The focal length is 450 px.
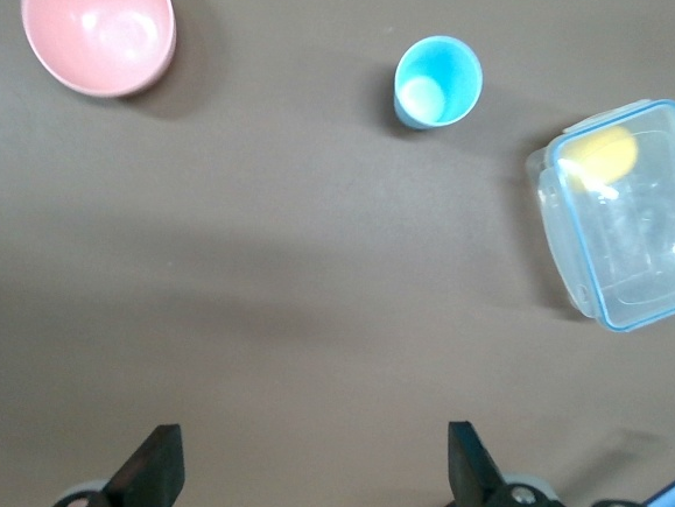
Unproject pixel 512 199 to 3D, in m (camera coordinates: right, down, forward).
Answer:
(0.191, -0.058, 0.489)

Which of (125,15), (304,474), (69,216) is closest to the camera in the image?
(125,15)

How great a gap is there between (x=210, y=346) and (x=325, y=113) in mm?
283

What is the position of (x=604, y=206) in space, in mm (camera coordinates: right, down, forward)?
(259, -45, 430)

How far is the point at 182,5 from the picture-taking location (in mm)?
464

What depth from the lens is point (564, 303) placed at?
50.2 centimetres

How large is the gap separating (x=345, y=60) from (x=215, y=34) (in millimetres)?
136

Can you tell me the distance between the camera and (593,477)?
525mm

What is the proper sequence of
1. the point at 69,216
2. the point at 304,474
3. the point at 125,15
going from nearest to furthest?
the point at 125,15 → the point at 69,216 → the point at 304,474

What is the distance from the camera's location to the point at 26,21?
417 millimetres

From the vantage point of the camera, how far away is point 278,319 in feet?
1.636

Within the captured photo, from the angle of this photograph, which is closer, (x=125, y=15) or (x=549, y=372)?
(x=125, y=15)

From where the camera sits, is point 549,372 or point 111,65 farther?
point 549,372

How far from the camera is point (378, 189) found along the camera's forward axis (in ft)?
1.593

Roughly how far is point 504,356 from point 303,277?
0.245 metres

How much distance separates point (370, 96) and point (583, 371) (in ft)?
1.291

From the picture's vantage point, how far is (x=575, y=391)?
51.3 centimetres

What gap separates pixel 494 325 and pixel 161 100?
1.424ft

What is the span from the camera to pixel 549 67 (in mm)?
474

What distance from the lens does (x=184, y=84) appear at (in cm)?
47.2

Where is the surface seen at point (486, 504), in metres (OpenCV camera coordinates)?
(0.035, 0.059, 0.103)

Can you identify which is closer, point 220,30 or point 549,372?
point 220,30

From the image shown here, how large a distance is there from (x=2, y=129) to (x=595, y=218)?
1.990ft
